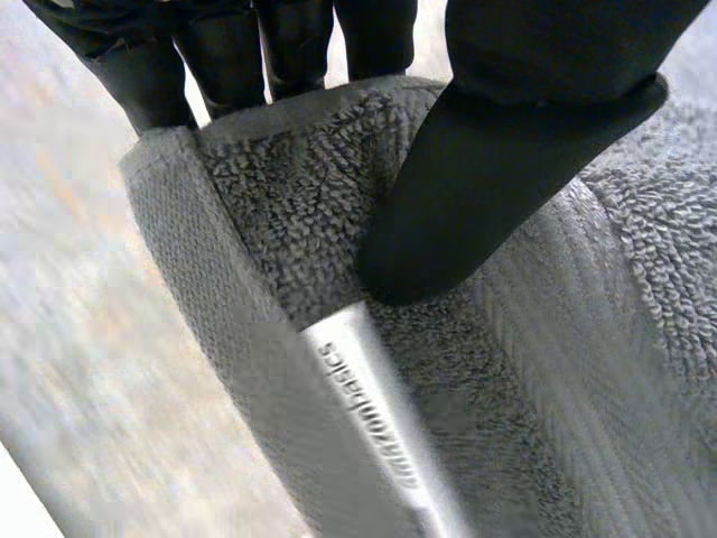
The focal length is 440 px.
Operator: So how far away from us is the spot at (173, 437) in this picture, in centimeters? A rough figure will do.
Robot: 60 cm
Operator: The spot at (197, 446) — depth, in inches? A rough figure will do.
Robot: 24 in
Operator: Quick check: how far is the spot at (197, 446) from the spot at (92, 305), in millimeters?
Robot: 241 mm
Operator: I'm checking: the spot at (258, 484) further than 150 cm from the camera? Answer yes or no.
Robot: no
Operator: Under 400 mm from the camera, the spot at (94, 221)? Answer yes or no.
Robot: no
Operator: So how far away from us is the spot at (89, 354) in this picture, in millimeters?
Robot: 587 mm
